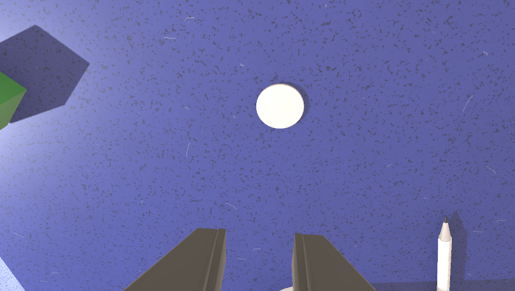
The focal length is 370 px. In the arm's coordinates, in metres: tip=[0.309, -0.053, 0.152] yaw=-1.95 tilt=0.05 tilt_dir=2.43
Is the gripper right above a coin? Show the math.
Coin: pixel (280, 106)
Where the gripper would land: (270, 101)
Offset right in the picture ≈ 0.005 m
Offset up in the picture ≈ -0.002 m
Picture right, in the arm's axes = (cos(yaw), sin(yaw)) = (cos(-1.95), sin(-1.95)) = (-0.370, -0.929)
Picture up, in the arm's axes = (-sin(yaw), cos(yaw)) = (0.929, -0.370)
Move = offset right · picture right + offset up · picture up = 0.005 · (-0.370, -0.929) + (-0.002) · (0.929, -0.370) = (-0.004, -0.004) m
Goal = tip + move = (0.309, -0.053) + (-0.004, -0.004) = (0.305, -0.057) m
Length of the move = √((-0.004)² + (-0.004)²) = 0.006 m
Lined up (within 0.02 m)? 0.006 < 0.02, so yes
